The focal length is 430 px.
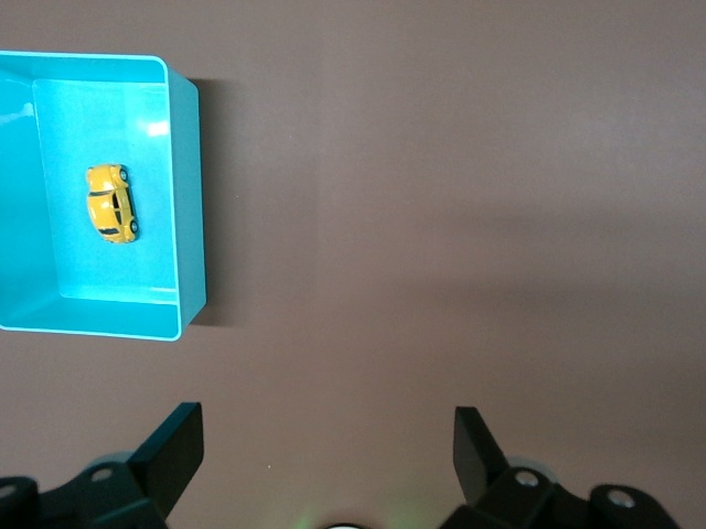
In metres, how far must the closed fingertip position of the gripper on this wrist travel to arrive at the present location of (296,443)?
0.542

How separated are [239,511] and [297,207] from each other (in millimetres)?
509

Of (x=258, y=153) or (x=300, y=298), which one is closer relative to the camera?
(x=258, y=153)

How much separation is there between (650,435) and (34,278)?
0.900m

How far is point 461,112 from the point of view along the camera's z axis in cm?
53.1

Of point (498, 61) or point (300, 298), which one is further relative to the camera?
point (300, 298)

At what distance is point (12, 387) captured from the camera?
665mm

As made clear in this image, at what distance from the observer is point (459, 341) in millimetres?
603

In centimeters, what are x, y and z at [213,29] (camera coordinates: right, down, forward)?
(-17.7, -29.8, 52.6)

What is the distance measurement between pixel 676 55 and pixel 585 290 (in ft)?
0.980

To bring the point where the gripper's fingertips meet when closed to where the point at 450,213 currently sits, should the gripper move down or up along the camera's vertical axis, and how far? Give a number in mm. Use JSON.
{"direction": "up", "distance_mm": 136}

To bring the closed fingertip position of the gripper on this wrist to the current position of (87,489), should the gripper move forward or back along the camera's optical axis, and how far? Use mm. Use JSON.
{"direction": "back", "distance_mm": 65}

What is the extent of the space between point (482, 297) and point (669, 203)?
0.262 metres

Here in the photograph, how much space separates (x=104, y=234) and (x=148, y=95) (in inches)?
7.54

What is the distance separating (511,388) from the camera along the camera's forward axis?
0.615 metres

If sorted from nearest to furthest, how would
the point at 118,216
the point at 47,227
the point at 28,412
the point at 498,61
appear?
the point at 498,61 < the point at 118,216 < the point at 47,227 < the point at 28,412

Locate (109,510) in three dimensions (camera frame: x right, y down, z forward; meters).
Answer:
(-0.052, 0.051, 0.089)

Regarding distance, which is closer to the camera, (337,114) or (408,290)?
(337,114)

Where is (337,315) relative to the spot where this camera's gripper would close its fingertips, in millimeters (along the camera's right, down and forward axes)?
(-17, 3, 440)

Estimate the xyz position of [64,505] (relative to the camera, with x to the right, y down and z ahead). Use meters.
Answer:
(-0.069, 0.056, 0.100)

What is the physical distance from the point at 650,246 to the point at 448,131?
0.306 metres

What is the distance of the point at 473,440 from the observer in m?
0.125

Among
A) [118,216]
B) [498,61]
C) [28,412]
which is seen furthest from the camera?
[28,412]

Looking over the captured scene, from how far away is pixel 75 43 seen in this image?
54.0 cm

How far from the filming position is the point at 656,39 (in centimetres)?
49.9

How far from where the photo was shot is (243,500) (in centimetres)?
69.0

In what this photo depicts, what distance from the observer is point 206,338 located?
0.626m
